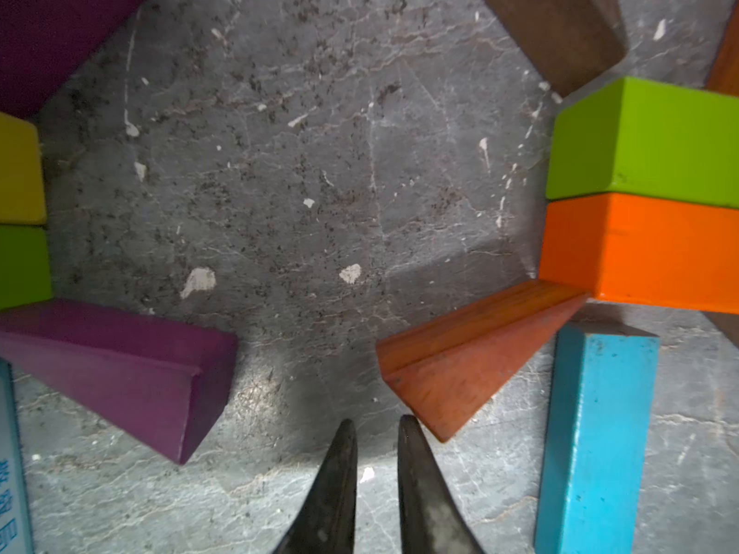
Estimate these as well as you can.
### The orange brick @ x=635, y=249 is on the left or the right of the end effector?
Confirmed: right.

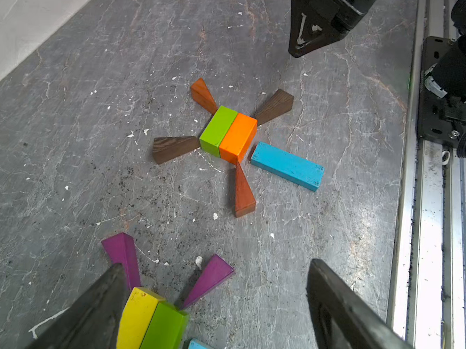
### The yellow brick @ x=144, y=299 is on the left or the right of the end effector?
Confirmed: left.

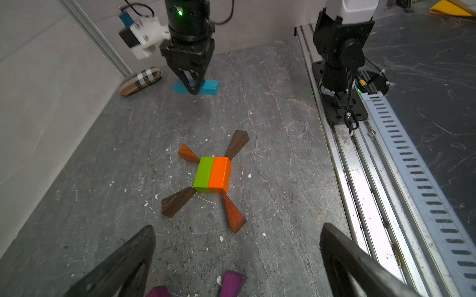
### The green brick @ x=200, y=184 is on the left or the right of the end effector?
Confirmed: left.

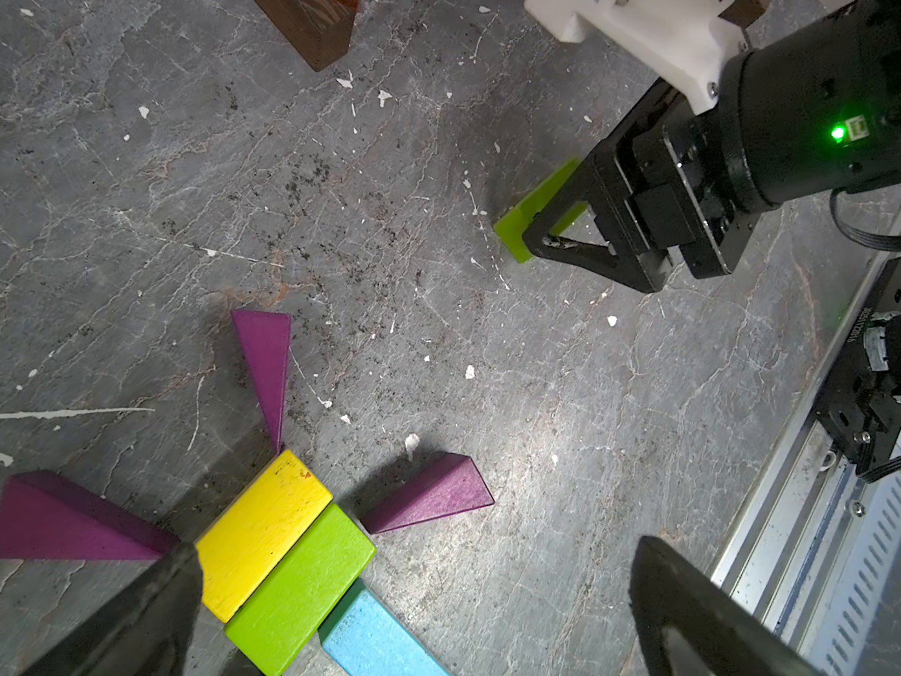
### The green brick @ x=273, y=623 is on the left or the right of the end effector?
Confirmed: left.

